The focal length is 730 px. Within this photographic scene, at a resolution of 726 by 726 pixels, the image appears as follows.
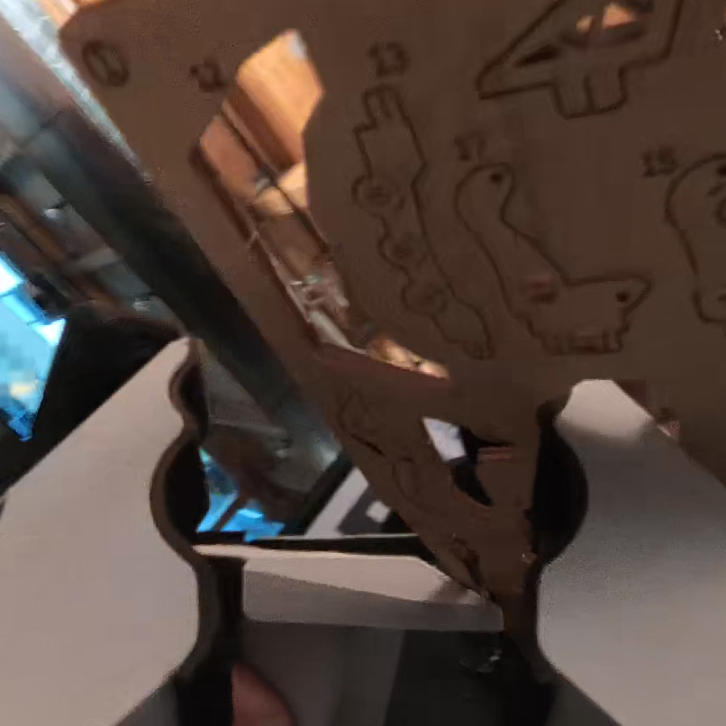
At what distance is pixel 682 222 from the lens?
85 mm

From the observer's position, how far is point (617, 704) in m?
0.06

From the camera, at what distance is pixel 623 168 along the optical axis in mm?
83

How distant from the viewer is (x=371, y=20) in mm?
79

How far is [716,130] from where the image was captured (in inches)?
2.99
